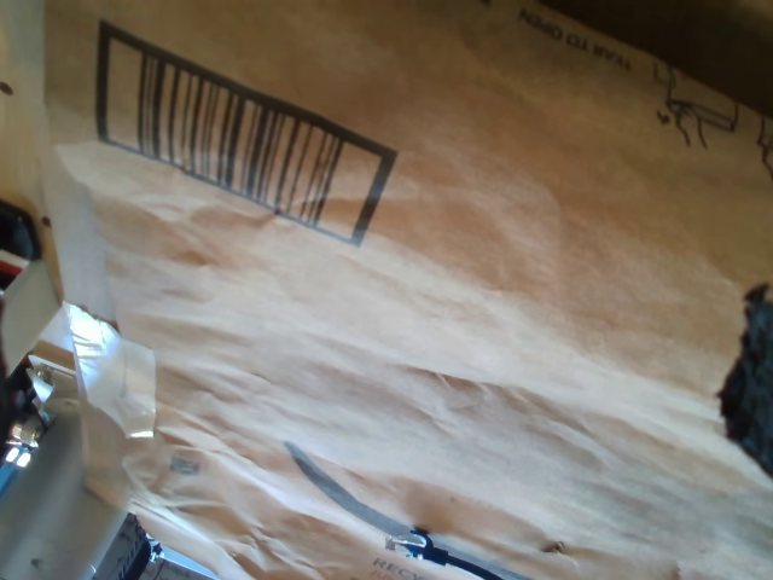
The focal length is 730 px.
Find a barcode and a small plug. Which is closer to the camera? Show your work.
Barcode: pixel (243, 134), depth ≈ 17.2 cm
Small plug: pixel (417, 545), depth ≈ 44.2 cm
Depths: 17.2 < 44.2
Closer: barcode
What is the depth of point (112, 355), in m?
0.374
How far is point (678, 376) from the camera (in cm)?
21.0
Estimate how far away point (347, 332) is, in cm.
27.3
